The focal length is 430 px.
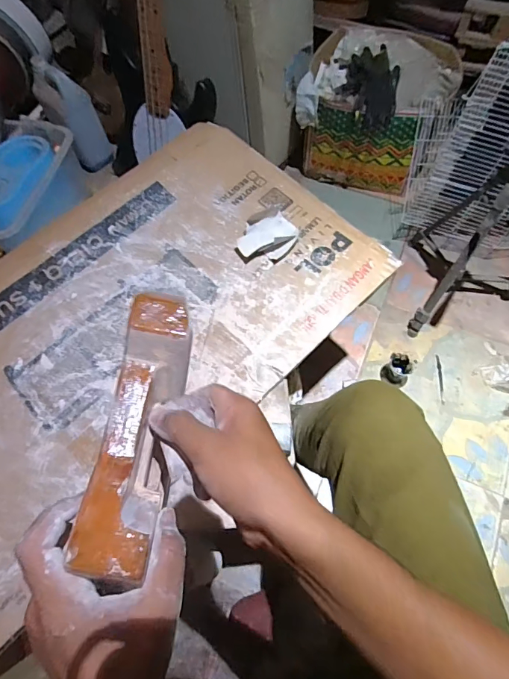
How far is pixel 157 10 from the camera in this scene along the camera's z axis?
87.3 centimetres

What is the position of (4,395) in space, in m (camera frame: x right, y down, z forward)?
(-0.404, 0.090, 0.687)

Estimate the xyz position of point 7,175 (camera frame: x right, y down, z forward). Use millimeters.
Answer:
(-675, -449, 1164)

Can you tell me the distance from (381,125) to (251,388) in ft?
2.92

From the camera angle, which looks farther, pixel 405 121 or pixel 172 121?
pixel 405 121

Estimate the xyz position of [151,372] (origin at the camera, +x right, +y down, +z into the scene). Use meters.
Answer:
(-0.074, 0.024, 0.308)

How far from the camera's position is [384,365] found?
3.708ft

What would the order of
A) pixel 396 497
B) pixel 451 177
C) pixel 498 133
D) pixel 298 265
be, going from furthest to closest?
pixel 451 177, pixel 498 133, pixel 298 265, pixel 396 497

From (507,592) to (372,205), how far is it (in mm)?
1091

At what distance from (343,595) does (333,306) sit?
525 mm

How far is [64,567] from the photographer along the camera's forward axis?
23.4 cm

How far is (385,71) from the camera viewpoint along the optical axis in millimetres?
1102

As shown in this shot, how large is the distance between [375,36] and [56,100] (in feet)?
3.14

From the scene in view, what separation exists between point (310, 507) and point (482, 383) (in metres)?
1.00

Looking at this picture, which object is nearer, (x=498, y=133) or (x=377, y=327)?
(x=498, y=133)

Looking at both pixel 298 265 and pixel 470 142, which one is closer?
pixel 298 265

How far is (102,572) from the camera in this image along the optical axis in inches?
9.25

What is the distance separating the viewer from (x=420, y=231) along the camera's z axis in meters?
1.25

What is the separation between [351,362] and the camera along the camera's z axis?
1145mm

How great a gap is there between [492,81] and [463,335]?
59.6 cm

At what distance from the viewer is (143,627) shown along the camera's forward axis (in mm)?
248

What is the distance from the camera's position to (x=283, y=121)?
124.9 cm

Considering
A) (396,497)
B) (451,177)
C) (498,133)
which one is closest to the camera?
(396,497)
